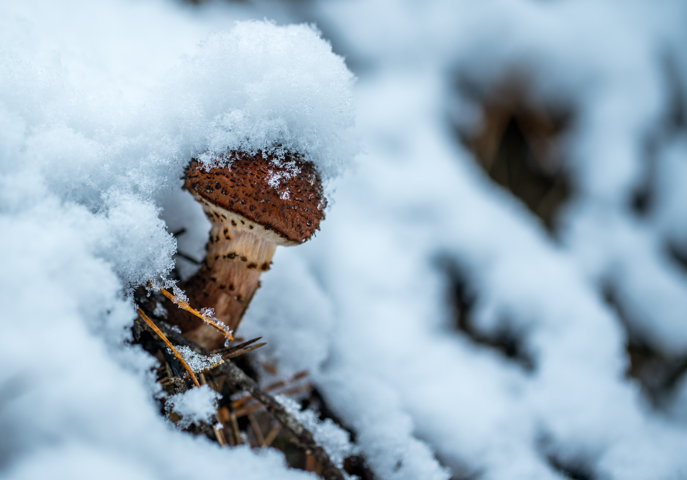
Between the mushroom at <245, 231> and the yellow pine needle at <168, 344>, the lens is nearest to the yellow pine needle.
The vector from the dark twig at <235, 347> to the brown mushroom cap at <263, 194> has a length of 48 mm.
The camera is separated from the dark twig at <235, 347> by 140 mm.
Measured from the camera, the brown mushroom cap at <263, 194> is 129 mm away.
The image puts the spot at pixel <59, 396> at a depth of 88 mm.
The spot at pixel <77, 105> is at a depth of 125 mm.
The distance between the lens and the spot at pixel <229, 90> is 135 mm.
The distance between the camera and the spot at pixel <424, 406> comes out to 184 mm.
